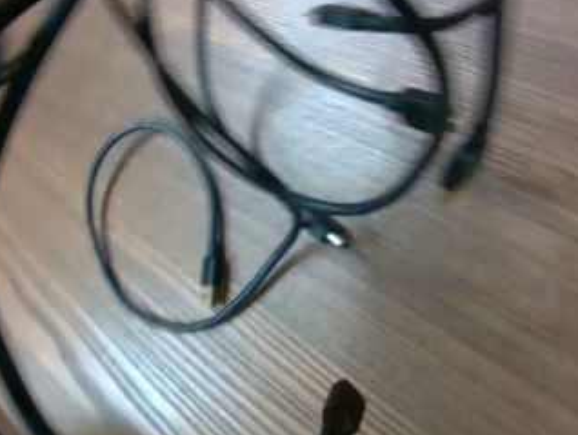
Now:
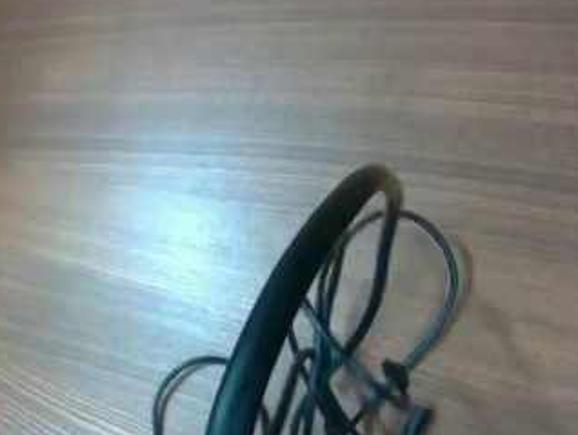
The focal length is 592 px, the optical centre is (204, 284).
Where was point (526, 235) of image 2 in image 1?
out of view
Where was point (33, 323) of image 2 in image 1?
[67, 84]
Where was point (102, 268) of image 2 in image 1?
[160, 12]
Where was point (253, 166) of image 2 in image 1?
out of view
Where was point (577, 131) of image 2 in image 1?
out of view
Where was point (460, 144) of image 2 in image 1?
out of view
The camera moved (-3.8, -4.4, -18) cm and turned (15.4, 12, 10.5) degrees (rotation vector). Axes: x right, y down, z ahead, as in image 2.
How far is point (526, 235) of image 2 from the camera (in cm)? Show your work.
Match in image 1: out of view, so can't triangulate
Depth by eye ≈ 43.9 cm
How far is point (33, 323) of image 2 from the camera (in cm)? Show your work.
Match in image 1: (67, 84)
Lens distortion: small
Without the rotation = (67, 84) rotated by (-15.4, -12, -10.5) degrees = (-84, 281)
Shift in x = -84 − 33 = -117 px
Pixels from centre = -84 − 204 = -288 px
Depth = (focal length × move right − pixels from centre × move ahead) / shift = (592 × (-3.8) − (-288) × (-18)) / (-117) = (-2249.6 − 5184) / (-117) = -7433.6 / (-117) = 63.5 cm
